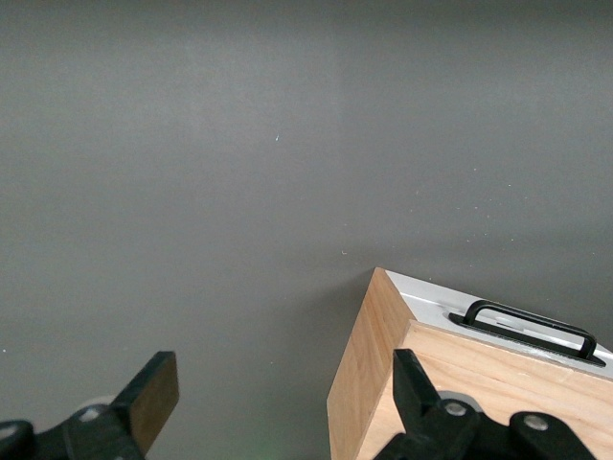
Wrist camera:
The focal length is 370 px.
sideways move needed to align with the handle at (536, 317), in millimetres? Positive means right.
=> +292
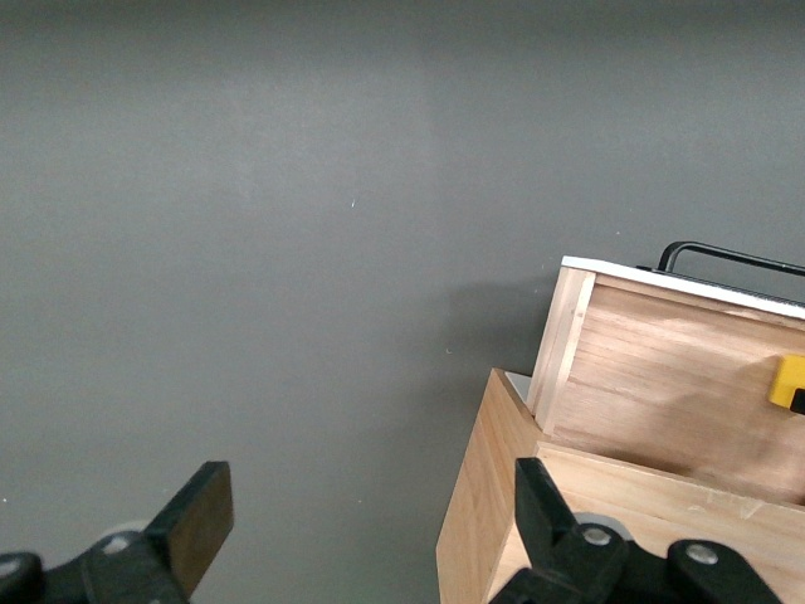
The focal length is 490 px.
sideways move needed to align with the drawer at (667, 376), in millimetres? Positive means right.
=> +259
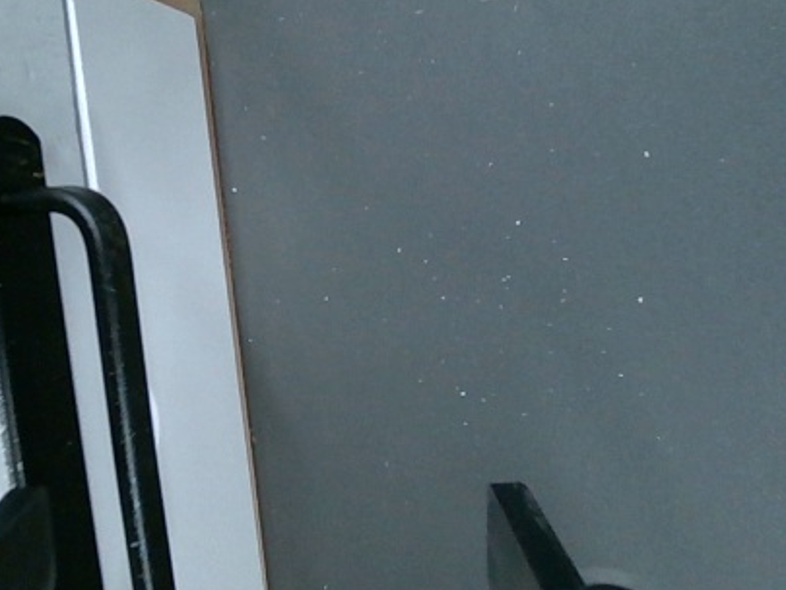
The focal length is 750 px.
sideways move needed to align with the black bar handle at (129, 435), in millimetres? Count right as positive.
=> -41
